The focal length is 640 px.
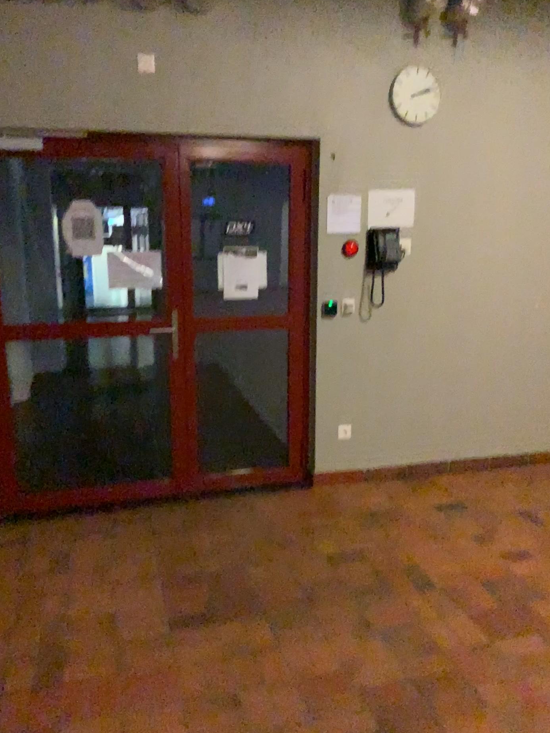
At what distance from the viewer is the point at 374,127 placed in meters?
3.67

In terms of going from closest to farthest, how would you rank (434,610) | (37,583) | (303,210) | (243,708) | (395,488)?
(243,708) < (434,610) < (37,583) < (303,210) < (395,488)

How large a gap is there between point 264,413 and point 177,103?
2.44 meters

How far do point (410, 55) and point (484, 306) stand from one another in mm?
1585

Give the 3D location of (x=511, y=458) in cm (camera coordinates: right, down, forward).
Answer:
(164, 64, 441)

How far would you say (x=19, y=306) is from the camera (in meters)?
3.53

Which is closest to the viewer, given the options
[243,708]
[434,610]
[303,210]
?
[243,708]

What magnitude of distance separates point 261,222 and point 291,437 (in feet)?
5.49

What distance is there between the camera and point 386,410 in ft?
13.4

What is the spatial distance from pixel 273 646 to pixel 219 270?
2.12 metres

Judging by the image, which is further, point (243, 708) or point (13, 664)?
point (13, 664)

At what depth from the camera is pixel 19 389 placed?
11.9 feet

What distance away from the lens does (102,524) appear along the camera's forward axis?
3576 millimetres

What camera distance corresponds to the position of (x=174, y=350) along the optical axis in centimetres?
376

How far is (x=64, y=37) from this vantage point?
10.4ft

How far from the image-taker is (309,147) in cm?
360

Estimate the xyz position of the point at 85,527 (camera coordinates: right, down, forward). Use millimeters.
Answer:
(-1052, 890, 3531)

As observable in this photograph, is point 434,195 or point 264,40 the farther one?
point 434,195

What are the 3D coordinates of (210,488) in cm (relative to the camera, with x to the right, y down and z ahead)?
(-40, 76, 397)

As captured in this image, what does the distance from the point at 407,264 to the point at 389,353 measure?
56cm

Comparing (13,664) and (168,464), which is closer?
(13,664)

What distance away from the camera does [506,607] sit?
277 centimetres

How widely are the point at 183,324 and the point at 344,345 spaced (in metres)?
0.99
